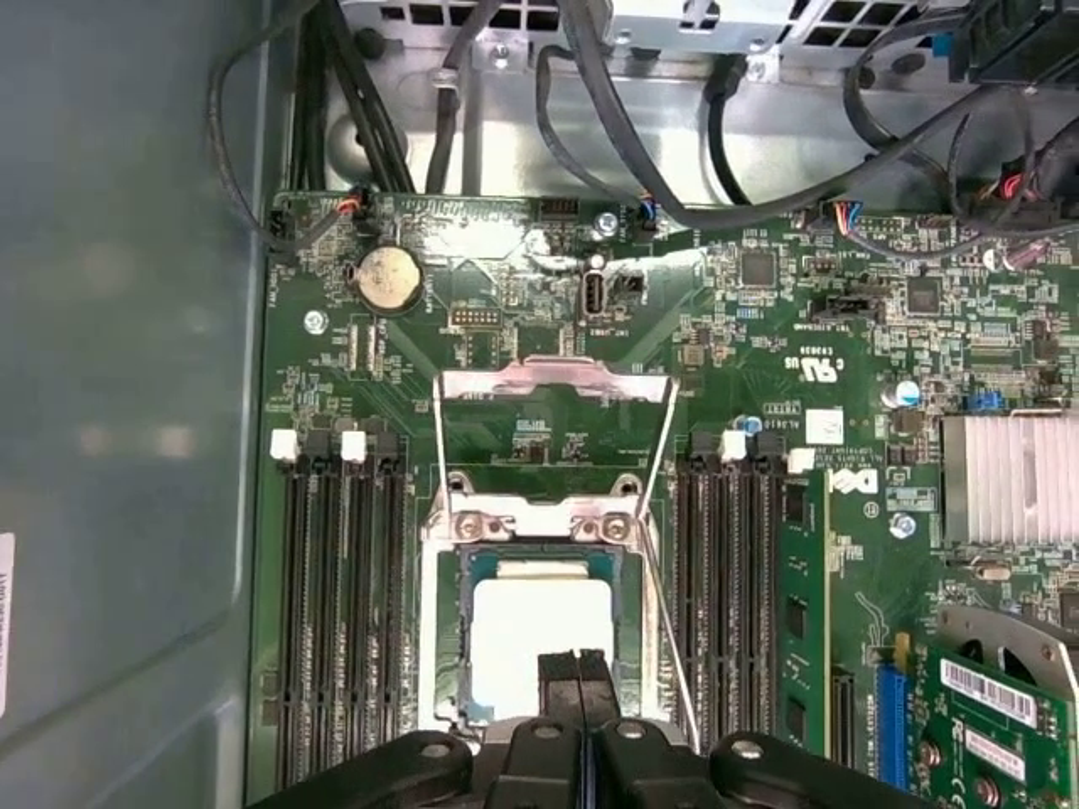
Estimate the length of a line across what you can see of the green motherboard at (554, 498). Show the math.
Actual size ~ 22.7 cm
Endpoints: (258, 496), (956, 501)
Size in the image = sqrt((956 - 258)**2 + (501 - 496)**2) = 698 px
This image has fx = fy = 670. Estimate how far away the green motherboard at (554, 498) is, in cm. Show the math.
Depth = focal length * actual size / size in the image = 670 * 22.7 / 698 = 21.8 cm
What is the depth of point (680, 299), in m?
0.224
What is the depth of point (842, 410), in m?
0.224
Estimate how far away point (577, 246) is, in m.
0.223
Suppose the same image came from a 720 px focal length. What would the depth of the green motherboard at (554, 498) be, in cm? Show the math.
Depth = focal length * actual size / size in the image = 720 * 22.7 / 698 = 23.4 cm
